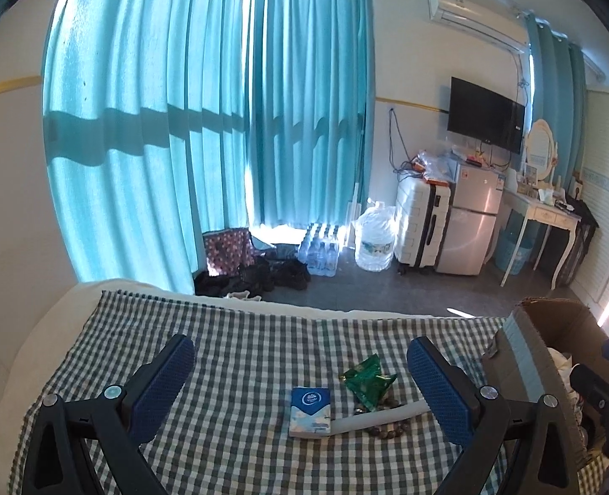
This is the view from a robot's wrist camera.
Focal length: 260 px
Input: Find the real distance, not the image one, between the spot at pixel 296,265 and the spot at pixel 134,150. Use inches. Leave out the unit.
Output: 44.8
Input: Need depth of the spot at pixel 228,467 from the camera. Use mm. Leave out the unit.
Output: 225
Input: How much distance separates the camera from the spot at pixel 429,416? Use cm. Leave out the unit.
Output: 28.5
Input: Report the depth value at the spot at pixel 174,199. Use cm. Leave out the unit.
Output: 103.6
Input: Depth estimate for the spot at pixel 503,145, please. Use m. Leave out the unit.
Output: 1.467
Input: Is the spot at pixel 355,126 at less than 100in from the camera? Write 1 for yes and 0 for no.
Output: 1
